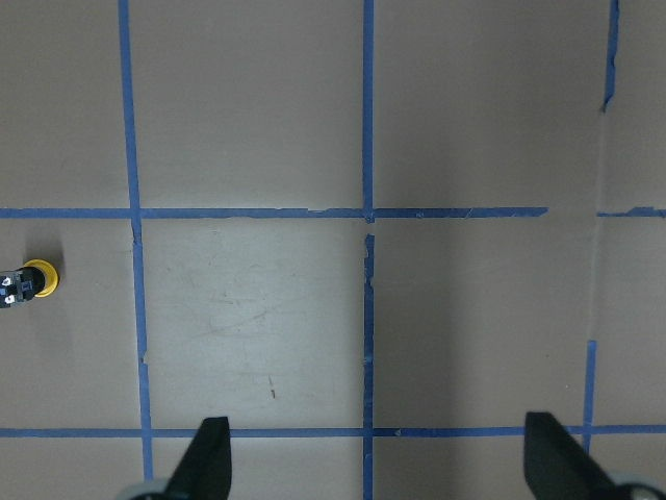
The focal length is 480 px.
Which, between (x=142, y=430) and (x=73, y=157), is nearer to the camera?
(x=73, y=157)

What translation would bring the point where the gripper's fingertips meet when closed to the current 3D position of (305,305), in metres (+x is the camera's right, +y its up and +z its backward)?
(-0.046, -0.001, -0.349)

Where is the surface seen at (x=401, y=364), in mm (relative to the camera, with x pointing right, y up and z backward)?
(68, -123, -517)

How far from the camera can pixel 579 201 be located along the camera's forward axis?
0.49 meters

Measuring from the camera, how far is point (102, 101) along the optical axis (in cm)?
48.3

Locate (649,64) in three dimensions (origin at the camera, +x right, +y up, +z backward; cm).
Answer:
(30.9, 18.3, -47.4)

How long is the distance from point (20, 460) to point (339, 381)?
0.37 m

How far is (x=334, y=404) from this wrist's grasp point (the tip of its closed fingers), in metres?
0.38

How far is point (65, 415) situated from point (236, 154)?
13.51 inches

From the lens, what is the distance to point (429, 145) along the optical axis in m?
0.49

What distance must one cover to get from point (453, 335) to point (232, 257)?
0.25 meters

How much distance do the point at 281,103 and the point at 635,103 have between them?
1.160 ft

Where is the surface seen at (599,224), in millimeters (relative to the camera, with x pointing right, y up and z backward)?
(270, 25, -495)

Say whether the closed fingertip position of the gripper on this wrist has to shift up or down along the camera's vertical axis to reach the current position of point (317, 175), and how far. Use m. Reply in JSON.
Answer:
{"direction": "up", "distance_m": 0.133}

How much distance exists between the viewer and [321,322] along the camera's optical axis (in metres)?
0.51

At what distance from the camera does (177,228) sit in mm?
500

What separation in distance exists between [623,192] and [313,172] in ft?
1.04

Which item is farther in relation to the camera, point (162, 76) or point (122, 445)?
point (122, 445)

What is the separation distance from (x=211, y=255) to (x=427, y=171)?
239mm

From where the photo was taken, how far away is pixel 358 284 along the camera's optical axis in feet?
1.66

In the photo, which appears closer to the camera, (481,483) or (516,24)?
(516,24)

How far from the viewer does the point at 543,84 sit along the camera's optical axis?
0.48 meters

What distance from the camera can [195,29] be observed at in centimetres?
47.3

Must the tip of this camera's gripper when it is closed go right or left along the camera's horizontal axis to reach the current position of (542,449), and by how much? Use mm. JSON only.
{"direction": "right", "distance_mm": 44}

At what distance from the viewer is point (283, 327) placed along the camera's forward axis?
512mm
